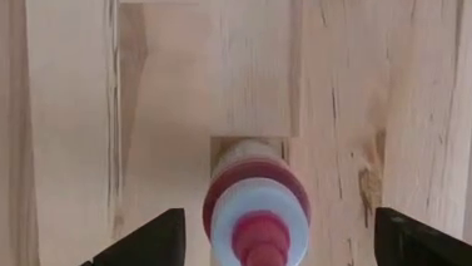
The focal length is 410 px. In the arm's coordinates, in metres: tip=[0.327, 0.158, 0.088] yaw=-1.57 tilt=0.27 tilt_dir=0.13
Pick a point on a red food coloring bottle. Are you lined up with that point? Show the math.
Red food coloring bottle: at (258, 218)
Spot straight below the gripper: (285, 223)
Offset right in the image ≈ -0.007 m
Offset up in the image ≈ 0.003 m
Image right, in the arm's axes = (cos(yaw), sin(yaw)) = (cos(-1.57), sin(-1.57)) = (0.001, -1.000)
Image up, in the arm's axes = (-sin(yaw), cos(yaw)) = (1.000, 0.001)
Move = offset right × image right + offset up × image up = -0.007 × (0.001, -1.000) + 0.003 × (1.000, 0.001) = (0.003, 0.007) m
New position = tip + move = (0.327, 0.158) + (0.003, 0.007) = (0.330, 0.165) m
Distance to move = √(0.003² + 0.007²) = 0.008 m
Lined up (within 0.02 m)? 0.008 < 0.02, so yes
